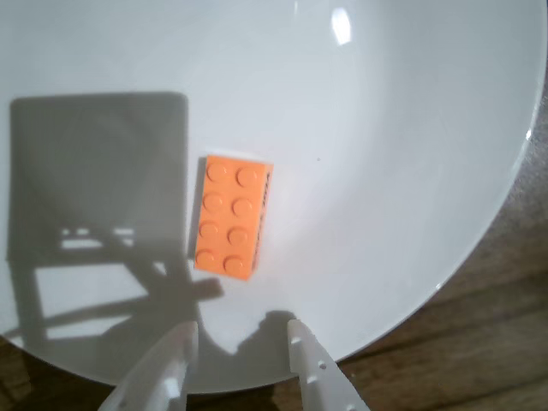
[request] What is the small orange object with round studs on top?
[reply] It is a toy building brick, like a Lego block.
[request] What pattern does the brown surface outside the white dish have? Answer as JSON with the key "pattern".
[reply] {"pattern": "wood grain"}
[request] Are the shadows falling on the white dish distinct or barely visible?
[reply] Distinct and dark
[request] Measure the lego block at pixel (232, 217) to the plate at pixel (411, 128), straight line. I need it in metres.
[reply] 0.061 m
